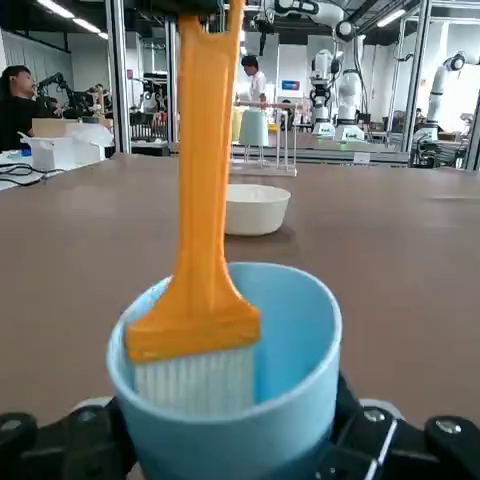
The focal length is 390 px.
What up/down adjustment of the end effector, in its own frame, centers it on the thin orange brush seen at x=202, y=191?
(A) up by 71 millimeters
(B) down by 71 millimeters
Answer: A
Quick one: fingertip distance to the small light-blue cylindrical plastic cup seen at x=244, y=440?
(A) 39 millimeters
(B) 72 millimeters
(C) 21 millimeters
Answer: B
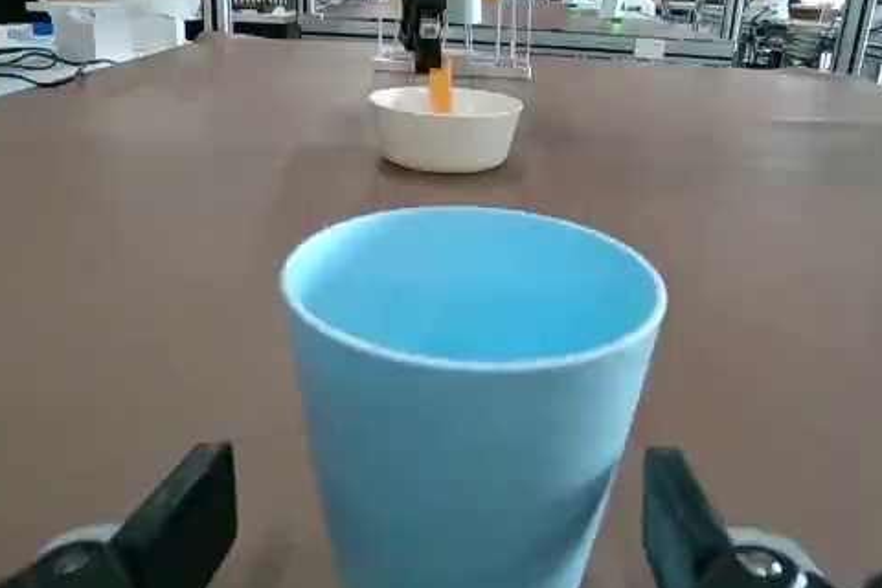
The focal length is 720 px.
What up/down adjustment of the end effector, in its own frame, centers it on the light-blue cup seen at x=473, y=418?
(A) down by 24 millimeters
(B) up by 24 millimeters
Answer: B
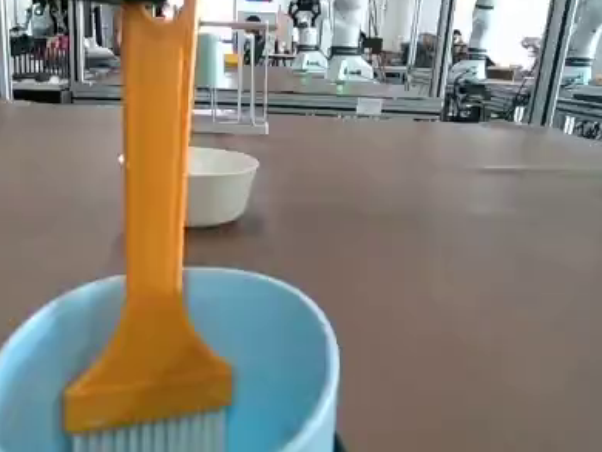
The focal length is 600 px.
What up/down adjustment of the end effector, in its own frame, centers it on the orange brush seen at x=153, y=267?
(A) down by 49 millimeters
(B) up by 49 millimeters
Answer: B
